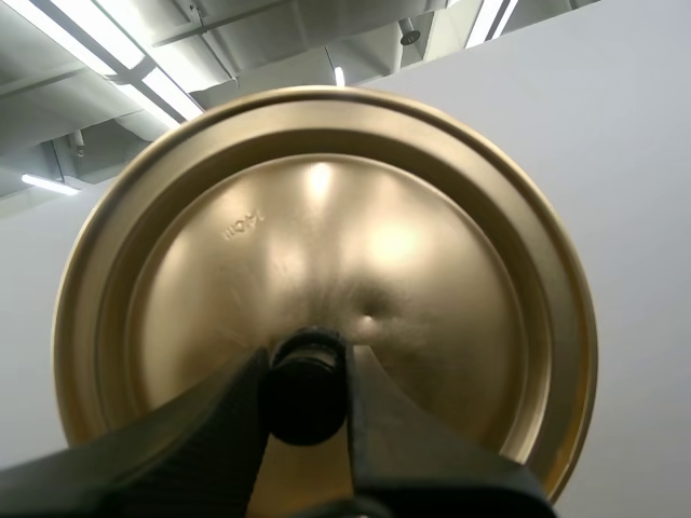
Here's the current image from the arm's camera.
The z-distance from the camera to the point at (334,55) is 2.8 metres.
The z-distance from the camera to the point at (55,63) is 2.0 metres.
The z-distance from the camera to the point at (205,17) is 2.0 metres.
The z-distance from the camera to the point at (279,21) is 2.2 metres.
